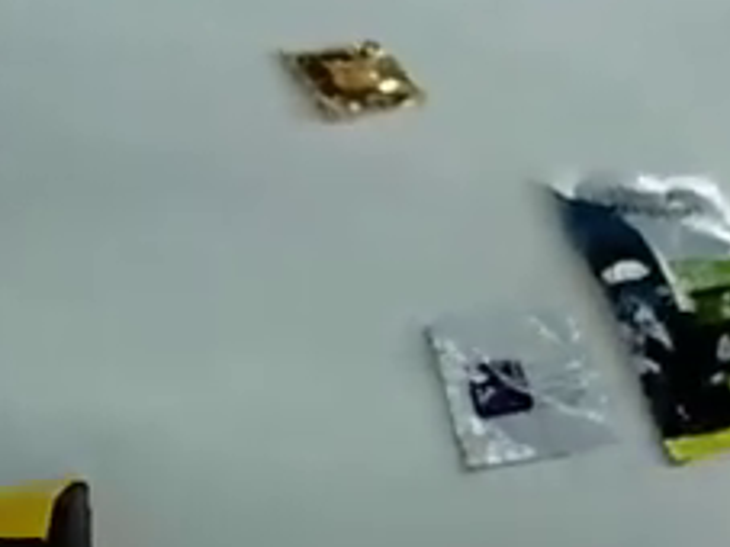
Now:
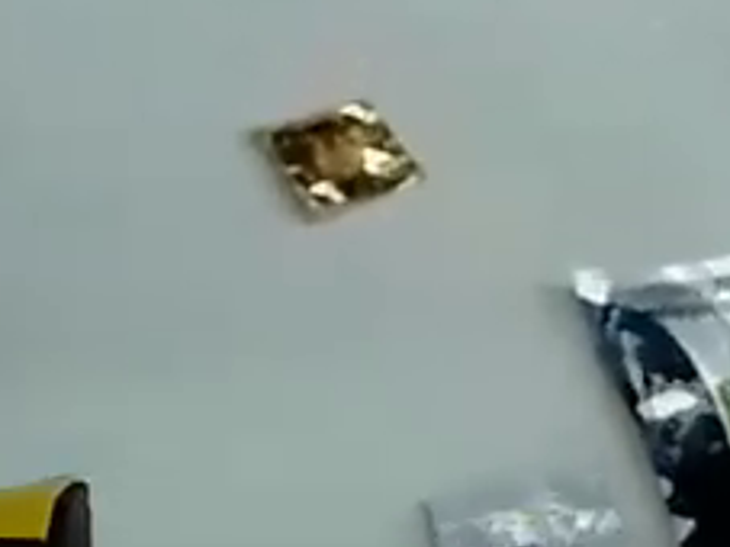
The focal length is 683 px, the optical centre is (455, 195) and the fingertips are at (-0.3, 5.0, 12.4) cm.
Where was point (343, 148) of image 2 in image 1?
[356, 72]
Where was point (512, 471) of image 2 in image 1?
[498, 306]
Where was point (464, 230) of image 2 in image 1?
[458, 138]
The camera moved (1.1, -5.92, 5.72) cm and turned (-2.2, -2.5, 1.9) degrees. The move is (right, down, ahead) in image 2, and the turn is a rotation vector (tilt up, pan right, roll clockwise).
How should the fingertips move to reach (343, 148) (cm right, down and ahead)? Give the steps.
Match in image 1: (356, 72)
Lens distortion: small
Corrected for the turn = (356, 72) rotated by (2.2, 2.5, -1.9) degrees = (381, 48)
Shift in y = 48 − 148 = -100 px
Pixels from centre = 48 − 195 = -147 px
Depth = (focal length × move down − pixels from centre × move ahead) / shift = (683 × (-5.92) − (-147) × 5.72) / (-100) = (-4043.36 − (-840.84)) / (-100) = -3202.52 / (-100) = 32.0 cm
Right of the camera = (x − centre x) × depth / focal length = (343 − 455) × 32.0 / 683 = -5.2 cm
Down from the camera = (y − centre y) × depth / focal length = (148 − 195) × 32.0 / 683 = -2.2 cm
Offset = (right, down, depth) − fingertips = (-5.2, -2.2, 32.0) − (-0.3, 5.0, 12.4) = (-4.9, -7.2, 19.6) cm
Would the fingertips close on that exact spot? no
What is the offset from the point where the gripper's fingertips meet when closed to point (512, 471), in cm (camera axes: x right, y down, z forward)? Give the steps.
Match in image 1: (498, 306)
Lens distortion: too large to triangulate
Estimated depth ≈ 21.9 cm
Right of the camera ≈ 2.0 cm
Down from the camera ≈ 9.4 cm
Offset = (right, down, depth) − fingertips = (2.0, 9.4, 21.9) − (-0.3, 5.0, 12.4) = (2.3, 4.4, 9.5) cm
Would the fingertips close on that exact spot? no
